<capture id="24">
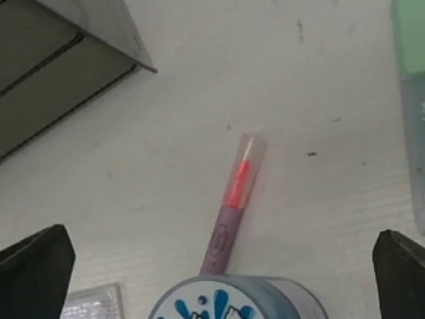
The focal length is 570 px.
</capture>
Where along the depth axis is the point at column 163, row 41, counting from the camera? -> 353 millimetres
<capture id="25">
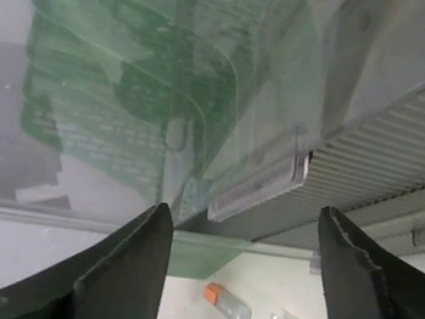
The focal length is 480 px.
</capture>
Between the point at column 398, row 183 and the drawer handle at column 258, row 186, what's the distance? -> 46 millimetres
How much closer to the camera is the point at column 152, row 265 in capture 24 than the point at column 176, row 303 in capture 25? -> 456 millimetres
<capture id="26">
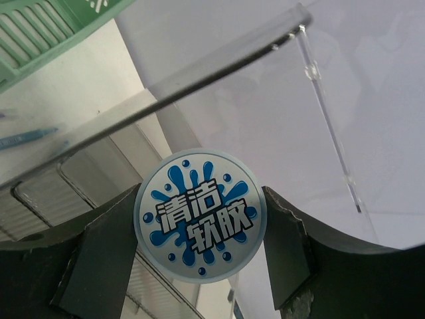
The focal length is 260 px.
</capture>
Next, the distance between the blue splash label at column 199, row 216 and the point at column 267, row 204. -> 36 millimetres
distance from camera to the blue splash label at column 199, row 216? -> 136 millimetres
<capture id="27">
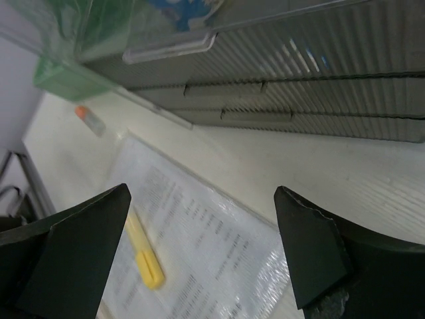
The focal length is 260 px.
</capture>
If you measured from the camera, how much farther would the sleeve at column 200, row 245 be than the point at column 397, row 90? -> 154 millimetres
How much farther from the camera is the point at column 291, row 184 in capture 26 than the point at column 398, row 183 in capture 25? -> 385 millimetres
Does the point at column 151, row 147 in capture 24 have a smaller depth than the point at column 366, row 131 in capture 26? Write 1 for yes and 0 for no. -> 1
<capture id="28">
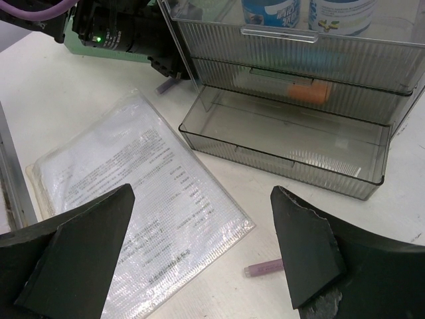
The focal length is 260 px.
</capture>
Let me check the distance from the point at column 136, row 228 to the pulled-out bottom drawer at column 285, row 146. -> 230 millimetres
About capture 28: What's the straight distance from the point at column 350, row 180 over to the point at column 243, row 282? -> 159 millimetres
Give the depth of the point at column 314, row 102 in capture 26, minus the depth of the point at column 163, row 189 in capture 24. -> 148 millimetres
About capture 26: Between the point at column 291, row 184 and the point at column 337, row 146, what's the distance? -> 114 millimetres
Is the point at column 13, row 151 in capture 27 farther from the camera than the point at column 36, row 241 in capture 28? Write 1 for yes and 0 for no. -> 1
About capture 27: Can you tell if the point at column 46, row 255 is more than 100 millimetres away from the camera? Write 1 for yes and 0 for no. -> 0
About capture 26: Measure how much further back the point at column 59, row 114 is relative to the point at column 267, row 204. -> 230 millimetres
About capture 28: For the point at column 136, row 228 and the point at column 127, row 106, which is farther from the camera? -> the point at column 127, row 106
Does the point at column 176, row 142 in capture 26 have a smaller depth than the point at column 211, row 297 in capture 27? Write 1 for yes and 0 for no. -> 0
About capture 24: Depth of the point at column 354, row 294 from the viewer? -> 270 millimetres
